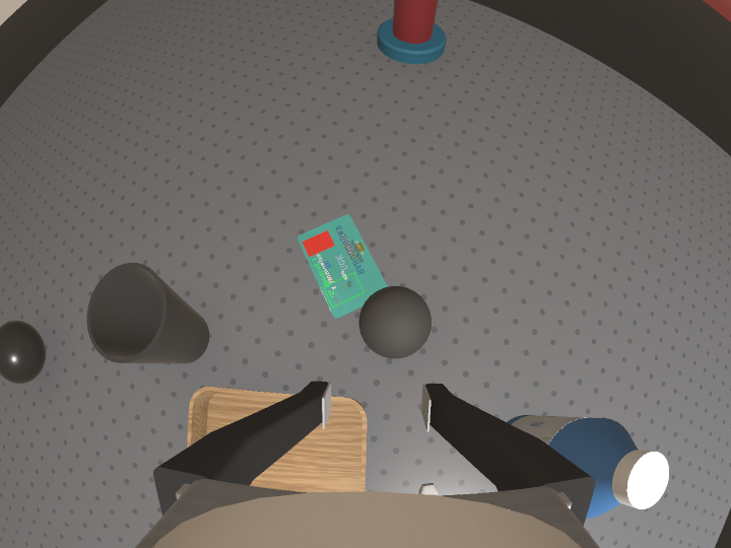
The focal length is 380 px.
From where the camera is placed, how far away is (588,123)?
0.402 meters

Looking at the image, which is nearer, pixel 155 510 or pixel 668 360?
pixel 155 510

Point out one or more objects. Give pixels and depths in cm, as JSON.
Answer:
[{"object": "card", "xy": [341, 265], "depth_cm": 33.8}, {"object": "ball", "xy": [395, 322], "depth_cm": 26.6}, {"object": "cup", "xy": [138, 319], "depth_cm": 27.6}, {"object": "bottle", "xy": [603, 459], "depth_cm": 15.7}]

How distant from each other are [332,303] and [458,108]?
26.6 centimetres

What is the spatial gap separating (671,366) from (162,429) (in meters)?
0.511

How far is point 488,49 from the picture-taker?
1.444 ft

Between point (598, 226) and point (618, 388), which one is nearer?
point (618, 388)

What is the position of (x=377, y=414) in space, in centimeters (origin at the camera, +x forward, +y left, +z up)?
(29.8, -1.0, -11.6)

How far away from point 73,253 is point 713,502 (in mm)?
797

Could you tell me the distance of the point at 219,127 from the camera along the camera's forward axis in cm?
39.2

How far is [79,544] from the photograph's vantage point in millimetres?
242

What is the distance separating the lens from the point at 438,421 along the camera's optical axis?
140 millimetres

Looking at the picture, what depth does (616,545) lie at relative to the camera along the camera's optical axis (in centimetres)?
24.8

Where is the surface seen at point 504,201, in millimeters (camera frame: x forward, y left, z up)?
(361, -140, 73)

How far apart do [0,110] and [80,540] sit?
2.435 feet

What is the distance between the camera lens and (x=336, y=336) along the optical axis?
31.9 centimetres

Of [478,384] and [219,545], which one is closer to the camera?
[219,545]

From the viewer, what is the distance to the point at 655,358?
0.308m
